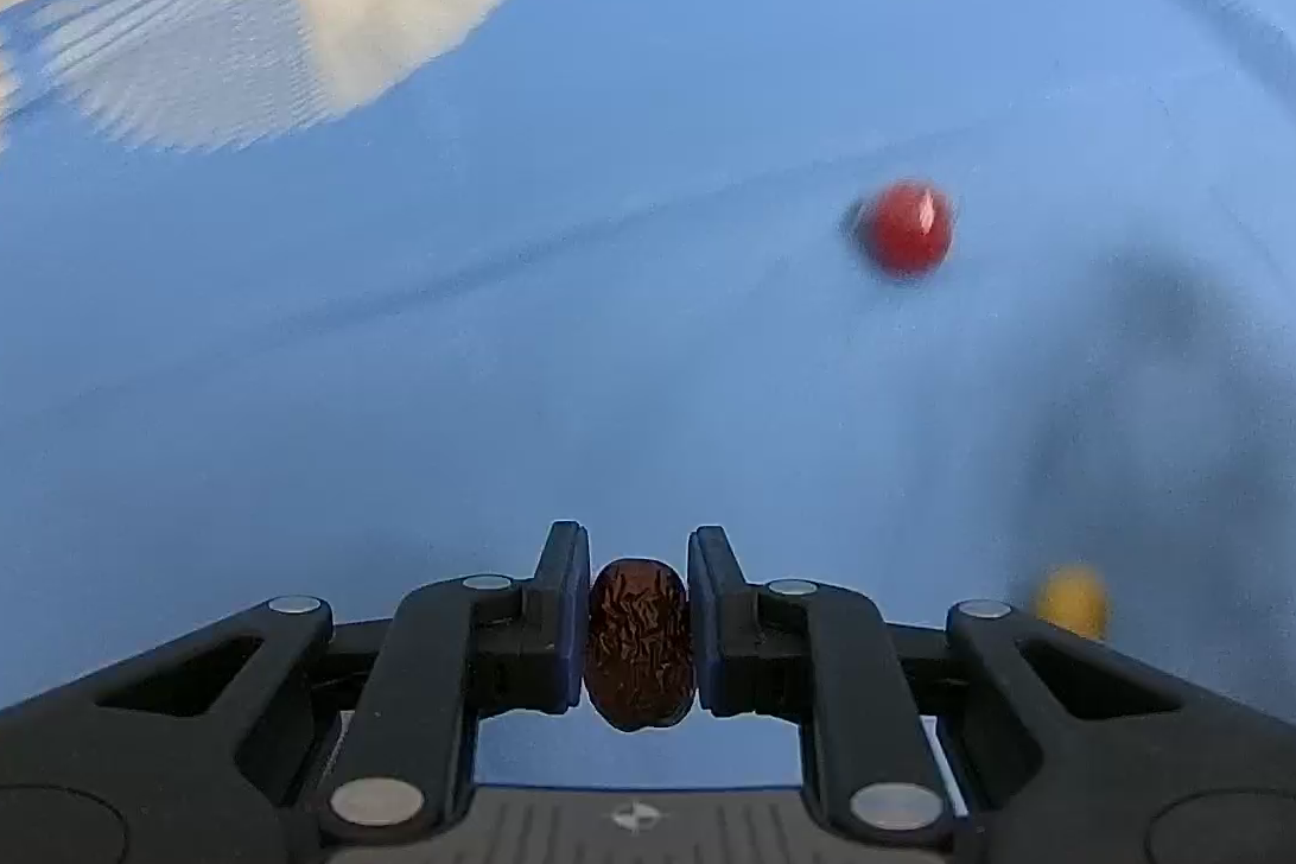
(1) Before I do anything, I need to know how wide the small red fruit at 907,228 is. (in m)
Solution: I'd say 0.037 m.
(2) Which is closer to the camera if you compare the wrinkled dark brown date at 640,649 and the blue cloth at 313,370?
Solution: The wrinkled dark brown date is the nearer one.
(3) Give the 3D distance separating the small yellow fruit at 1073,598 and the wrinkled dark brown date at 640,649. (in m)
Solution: approx 0.170 m
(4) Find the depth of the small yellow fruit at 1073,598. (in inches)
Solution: Depth: 9.0 in.
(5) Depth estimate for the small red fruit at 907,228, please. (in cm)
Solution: The depth is 30.0 cm.
